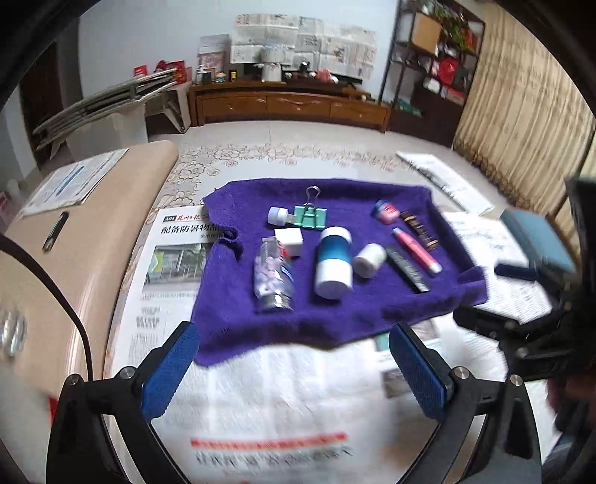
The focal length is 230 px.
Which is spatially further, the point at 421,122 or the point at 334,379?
the point at 421,122

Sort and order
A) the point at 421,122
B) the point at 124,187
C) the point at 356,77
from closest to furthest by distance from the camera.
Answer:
the point at 124,187 < the point at 356,77 < the point at 421,122

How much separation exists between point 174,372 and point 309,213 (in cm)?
25.2

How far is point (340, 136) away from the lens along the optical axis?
1.663 meters

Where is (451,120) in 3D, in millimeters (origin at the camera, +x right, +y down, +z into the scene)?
(1846, -1627, 1837)

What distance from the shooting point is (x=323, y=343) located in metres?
0.209

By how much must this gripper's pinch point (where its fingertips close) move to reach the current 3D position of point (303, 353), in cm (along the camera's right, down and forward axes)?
(0.9, 5.3, 7.0)

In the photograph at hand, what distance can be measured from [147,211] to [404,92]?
285.7 centimetres

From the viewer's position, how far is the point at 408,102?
196.5 cm

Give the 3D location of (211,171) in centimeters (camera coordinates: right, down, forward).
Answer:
(-15.6, -16.6, 38.9)

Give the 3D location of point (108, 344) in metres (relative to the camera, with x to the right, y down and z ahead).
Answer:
(-0.200, 0.092, 0.173)

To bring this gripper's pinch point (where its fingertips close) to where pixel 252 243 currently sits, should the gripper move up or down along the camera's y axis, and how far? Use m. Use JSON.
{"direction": "up", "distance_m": 0.053}

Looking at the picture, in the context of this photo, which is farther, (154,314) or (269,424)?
(154,314)

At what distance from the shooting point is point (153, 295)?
0.220 m

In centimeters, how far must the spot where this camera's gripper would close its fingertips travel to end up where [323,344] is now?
9.5

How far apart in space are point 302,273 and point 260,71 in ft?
6.611

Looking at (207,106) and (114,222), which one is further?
(207,106)

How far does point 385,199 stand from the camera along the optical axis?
0.348 meters

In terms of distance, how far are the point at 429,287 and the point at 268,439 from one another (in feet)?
0.805

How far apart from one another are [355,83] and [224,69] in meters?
1.227

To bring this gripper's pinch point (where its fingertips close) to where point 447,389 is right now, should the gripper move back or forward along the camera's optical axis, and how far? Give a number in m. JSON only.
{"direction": "back", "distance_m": 0.074}

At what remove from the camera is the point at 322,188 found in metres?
0.327

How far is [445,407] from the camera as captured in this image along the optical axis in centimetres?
5.3

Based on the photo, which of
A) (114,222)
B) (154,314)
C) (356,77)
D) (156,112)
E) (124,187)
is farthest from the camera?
(356,77)

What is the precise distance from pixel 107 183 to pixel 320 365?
0.418m

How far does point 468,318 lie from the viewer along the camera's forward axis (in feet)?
0.378

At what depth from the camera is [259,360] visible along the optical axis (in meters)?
0.193
